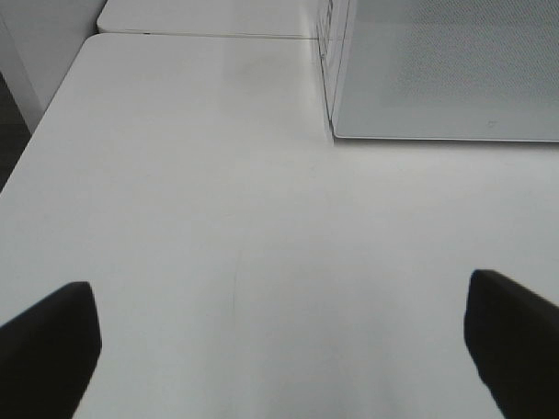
The picture puts the point at (143, 253) at a depth of 17 inches.
Of the point at (429, 141) and the point at (10, 190), the lower depth value goes to the point at (10, 190).
The 3D distance between the point at (253, 382) and the point at (439, 324) comes to 6 inches.
In this photo, of the point at (132, 180) and the point at (253, 382), the one closer to the camera is the point at (253, 382).
Measured from the camera, the point at (473, 51) is 17 inches away.
The z-distance from the camera to the point at (439, 324) is 15 inches.
The direct distance between the point at (473, 51) and the point at (429, 141) works out to 5 inches.
